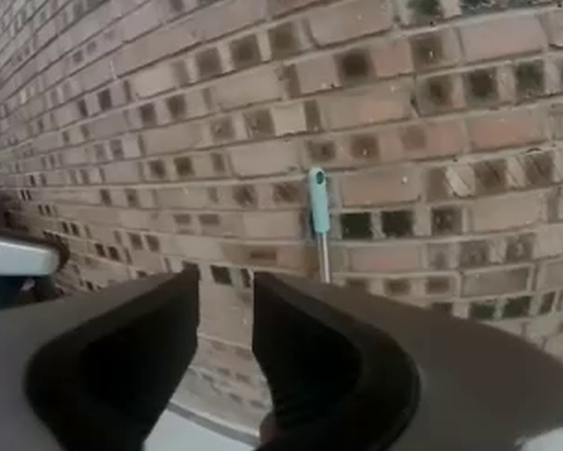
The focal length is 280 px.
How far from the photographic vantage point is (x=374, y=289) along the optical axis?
1.649ft

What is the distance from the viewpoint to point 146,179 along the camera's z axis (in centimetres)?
55.9

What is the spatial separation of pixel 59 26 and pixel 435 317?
2.824 ft

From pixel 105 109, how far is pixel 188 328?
24.11 inches

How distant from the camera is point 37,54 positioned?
1.654 feet

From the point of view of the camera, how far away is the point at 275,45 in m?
0.348

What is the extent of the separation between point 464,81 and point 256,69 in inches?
11.61

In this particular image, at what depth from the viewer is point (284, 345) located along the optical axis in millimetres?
98

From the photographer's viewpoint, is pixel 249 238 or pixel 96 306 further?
pixel 249 238

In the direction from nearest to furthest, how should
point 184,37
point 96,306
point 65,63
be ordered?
point 96,306 < point 184,37 < point 65,63

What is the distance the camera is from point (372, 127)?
1.223 feet

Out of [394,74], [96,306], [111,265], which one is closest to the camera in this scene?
[96,306]

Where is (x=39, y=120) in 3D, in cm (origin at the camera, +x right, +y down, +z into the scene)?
(-75.6, -28.4, 62.5)

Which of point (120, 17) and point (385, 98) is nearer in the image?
point (385, 98)

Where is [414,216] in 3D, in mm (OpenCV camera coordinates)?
(199, -7, 418)

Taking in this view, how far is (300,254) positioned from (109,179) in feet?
1.618

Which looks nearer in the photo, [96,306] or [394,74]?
[96,306]

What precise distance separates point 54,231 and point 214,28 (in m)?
0.981

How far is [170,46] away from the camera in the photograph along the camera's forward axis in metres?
0.392

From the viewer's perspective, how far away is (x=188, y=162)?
0.500 metres

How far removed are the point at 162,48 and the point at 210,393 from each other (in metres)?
1.018

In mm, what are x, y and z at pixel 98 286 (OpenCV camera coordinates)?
(-623, 250, 879)

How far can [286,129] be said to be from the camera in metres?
0.411
